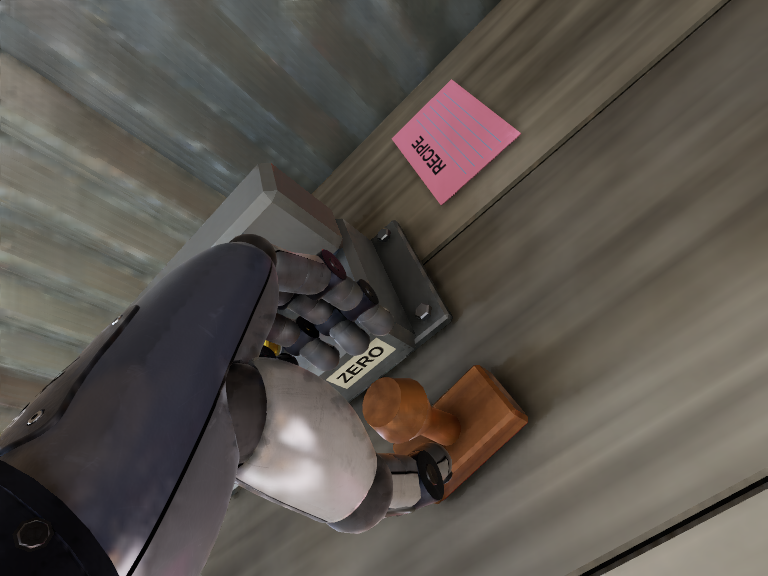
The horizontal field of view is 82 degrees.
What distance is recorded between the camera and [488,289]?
27.8 cm

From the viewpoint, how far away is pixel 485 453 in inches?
8.65

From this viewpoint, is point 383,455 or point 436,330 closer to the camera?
point 383,455

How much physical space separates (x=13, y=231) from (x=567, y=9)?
57.1 centimetres

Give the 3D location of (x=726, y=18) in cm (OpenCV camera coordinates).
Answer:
(19.8, -15.6, 25.5)

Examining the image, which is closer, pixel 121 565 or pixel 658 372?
pixel 121 565

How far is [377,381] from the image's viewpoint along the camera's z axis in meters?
0.199

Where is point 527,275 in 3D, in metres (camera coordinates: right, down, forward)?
(0.086, -0.007, 0.264)

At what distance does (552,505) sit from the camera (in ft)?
0.661

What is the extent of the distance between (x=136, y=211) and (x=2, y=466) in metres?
0.498

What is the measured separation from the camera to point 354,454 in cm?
10.7

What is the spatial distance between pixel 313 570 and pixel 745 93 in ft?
1.179

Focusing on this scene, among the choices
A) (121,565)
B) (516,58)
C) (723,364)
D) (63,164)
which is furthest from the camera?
(63,164)

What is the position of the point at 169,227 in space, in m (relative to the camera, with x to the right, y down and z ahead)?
(-0.250, -0.071, 0.515)

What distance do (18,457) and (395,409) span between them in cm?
13.3

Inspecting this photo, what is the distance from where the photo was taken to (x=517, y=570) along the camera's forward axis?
199mm

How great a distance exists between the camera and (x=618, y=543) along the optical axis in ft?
0.590

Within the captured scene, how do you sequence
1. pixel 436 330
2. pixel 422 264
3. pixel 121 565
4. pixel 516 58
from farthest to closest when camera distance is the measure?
pixel 516 58 → pixel 422 264 → pixel 436 330 → pixel 121 565

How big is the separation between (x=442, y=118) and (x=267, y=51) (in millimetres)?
185

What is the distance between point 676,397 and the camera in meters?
0.189

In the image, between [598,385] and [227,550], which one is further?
[227,550]

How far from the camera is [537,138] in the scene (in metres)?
0.309

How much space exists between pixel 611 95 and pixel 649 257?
0.410 feet
